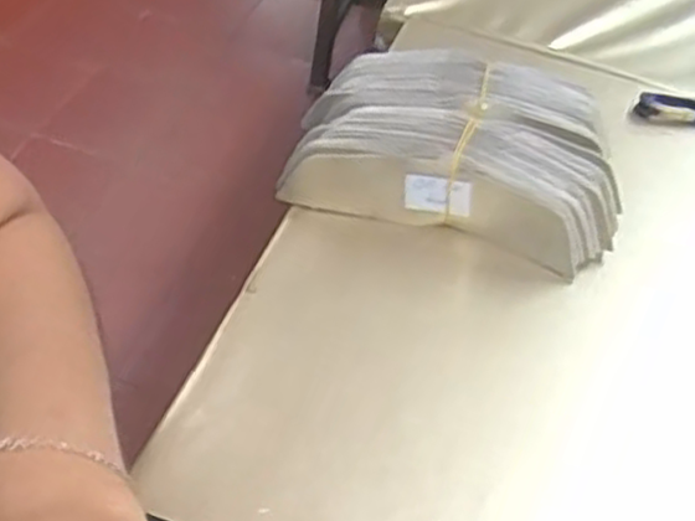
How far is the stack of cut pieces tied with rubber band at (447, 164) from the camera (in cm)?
48.7
